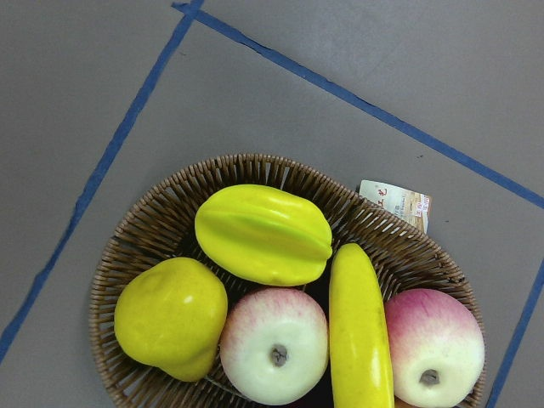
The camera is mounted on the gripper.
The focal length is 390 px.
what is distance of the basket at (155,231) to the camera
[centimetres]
Roughly 30.7 cm

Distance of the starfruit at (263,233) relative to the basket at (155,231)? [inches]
Roughly 3.6 in

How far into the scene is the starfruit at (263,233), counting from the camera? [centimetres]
Roughly 27.3 cm

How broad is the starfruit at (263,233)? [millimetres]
Roughly 69 mm

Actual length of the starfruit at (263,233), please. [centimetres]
Roughly 10.2 cm

